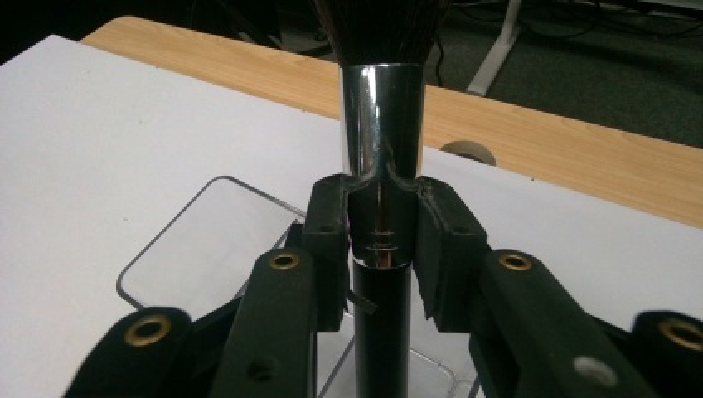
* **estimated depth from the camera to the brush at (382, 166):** 0.079 metres
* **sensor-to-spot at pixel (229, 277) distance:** 0.138 metres
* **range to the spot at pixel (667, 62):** 1.378 metres
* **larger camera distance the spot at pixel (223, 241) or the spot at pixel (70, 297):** the spot at pixel (70, 297)
